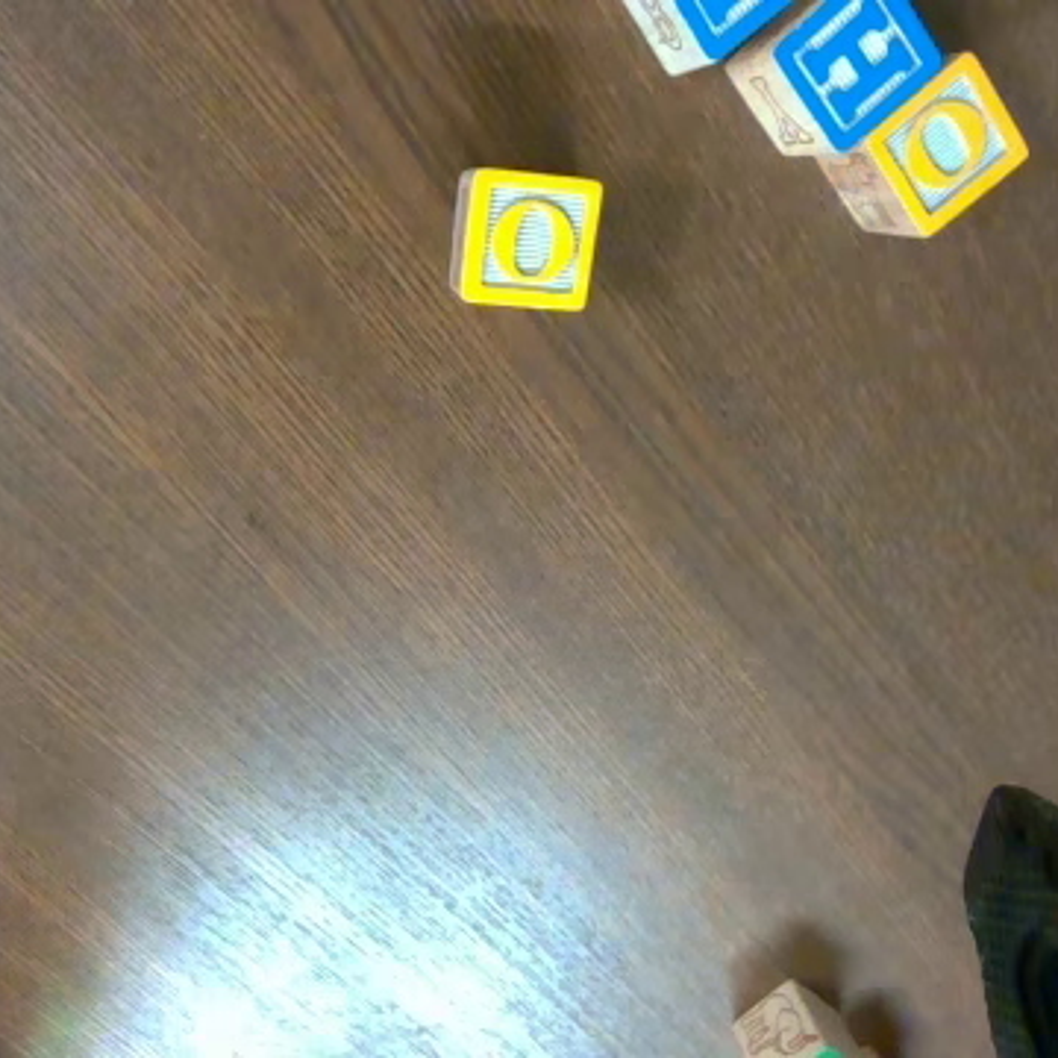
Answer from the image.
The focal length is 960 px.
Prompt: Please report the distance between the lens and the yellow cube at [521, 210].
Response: ~21.8 cm

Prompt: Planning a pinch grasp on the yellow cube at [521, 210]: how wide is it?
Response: ~3.3 cm

